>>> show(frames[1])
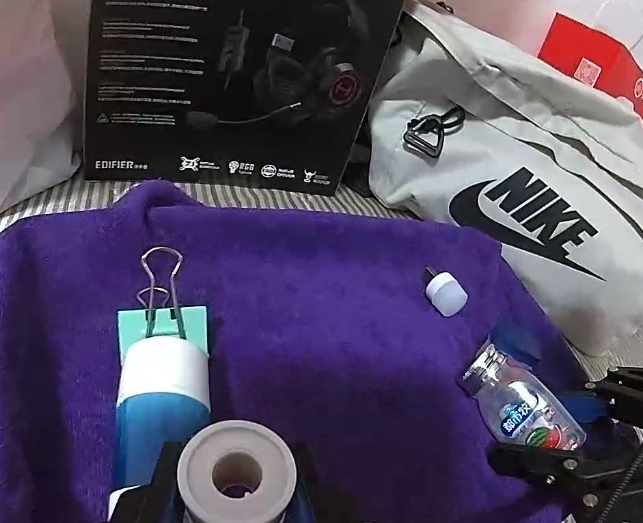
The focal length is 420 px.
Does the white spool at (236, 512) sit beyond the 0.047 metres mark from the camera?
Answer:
Yes.
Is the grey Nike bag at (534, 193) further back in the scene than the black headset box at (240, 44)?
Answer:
Yes.
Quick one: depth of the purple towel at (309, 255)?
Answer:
Maybe 0.261 metres.
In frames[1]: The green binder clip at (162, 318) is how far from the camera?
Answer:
Close to 0.178 metres.
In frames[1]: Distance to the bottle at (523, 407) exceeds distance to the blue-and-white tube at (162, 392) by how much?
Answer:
Around 0.069 metres deeper.
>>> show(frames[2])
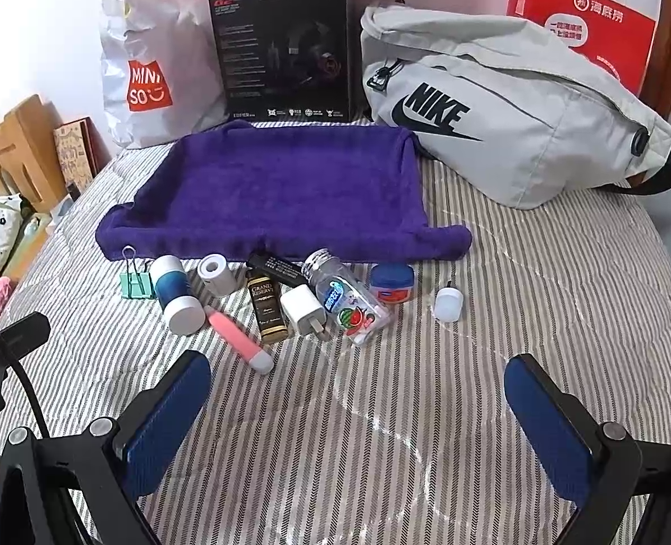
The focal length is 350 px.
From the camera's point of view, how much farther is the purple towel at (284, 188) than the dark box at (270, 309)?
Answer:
The purple towel at (284, 188) is 0.111 metres farther back.
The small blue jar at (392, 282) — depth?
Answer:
Looks like 0.274 metres.
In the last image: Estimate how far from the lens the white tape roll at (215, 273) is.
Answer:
Maybe 0.293 metres.
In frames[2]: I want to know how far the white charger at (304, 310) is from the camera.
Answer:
Around 0.268 metres.
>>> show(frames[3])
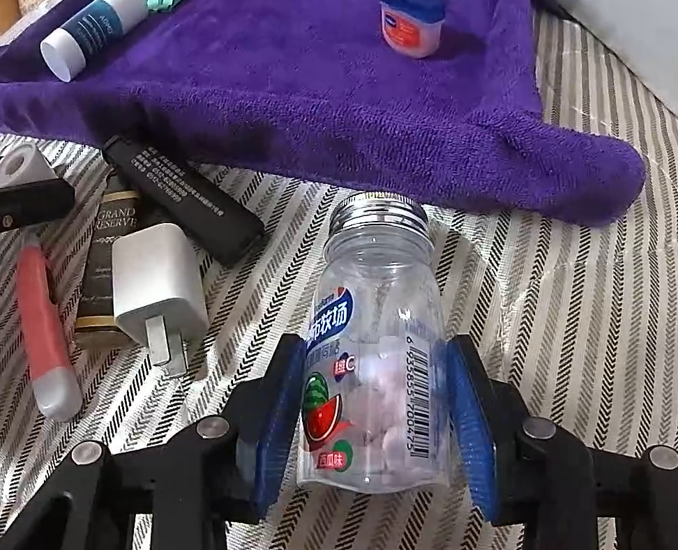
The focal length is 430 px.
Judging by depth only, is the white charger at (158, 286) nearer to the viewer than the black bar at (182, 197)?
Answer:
Yes.
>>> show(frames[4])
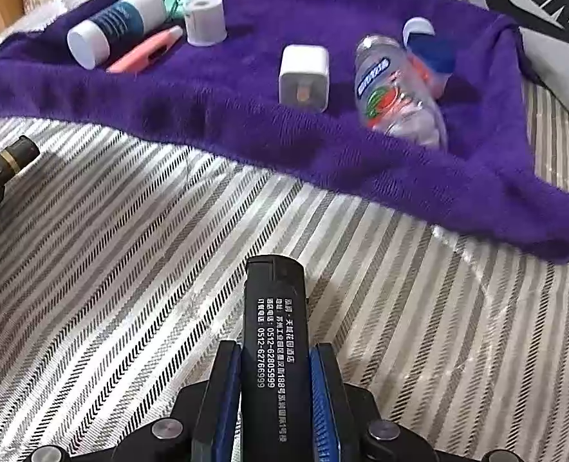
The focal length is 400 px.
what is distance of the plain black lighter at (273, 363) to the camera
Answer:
Looks like 0.112 metres.
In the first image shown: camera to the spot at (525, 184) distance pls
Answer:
I'd say 0.307 metres.
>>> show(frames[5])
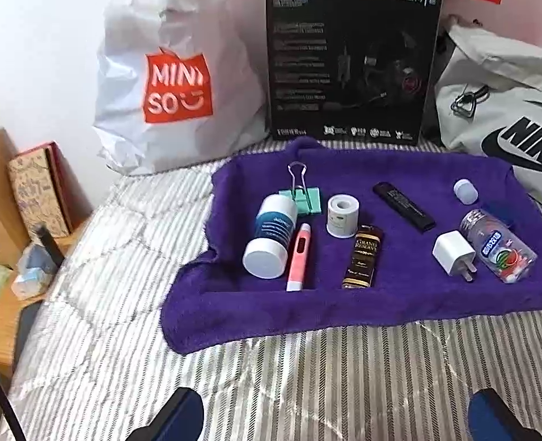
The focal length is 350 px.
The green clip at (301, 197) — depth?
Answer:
The depth is 0.357 metres.
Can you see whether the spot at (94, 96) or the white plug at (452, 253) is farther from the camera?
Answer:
The spot at (94, 96) is deeper.
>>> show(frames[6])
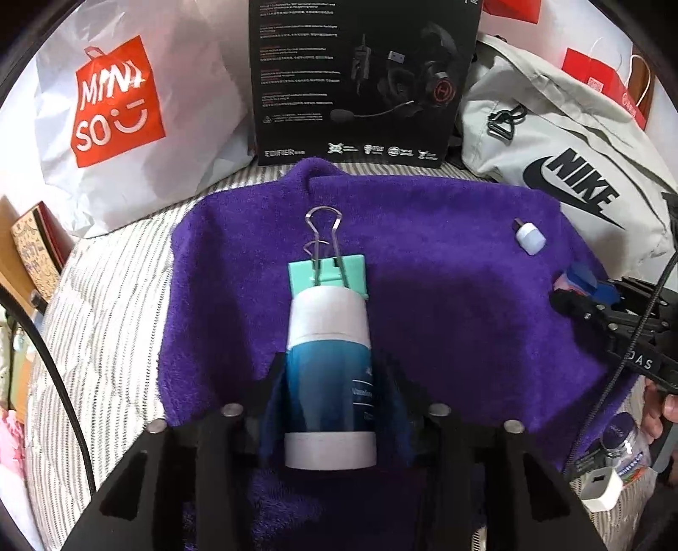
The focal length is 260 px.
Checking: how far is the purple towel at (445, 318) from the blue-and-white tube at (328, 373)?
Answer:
That's roughly 0.089 metres.
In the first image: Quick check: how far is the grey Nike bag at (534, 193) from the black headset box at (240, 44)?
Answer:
Around 0.242 metres, point to point.
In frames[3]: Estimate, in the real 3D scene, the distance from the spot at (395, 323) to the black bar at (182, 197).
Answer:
About 0.094 metres, straight-line.
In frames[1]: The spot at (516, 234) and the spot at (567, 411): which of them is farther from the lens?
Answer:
Farther: the spot at (516, 234)
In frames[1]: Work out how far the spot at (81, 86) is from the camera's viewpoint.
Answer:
Roughly 0.246 metres from the viewpoint.
